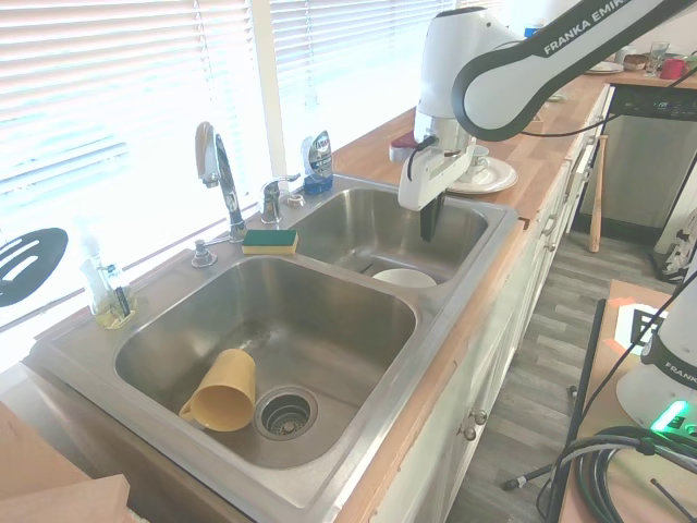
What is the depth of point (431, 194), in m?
0.657
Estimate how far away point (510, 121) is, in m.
0.488
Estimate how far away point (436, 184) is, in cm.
65.9
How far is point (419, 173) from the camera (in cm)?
60.6
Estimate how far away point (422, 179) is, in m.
0.609
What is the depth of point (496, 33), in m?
0.547
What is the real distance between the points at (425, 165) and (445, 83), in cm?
11.0
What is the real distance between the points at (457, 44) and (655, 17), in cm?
21.4
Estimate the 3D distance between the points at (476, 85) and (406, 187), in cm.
17.8
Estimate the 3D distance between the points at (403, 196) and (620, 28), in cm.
31.2
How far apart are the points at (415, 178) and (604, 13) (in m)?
0.276
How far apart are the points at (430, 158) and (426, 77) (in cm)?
10.9
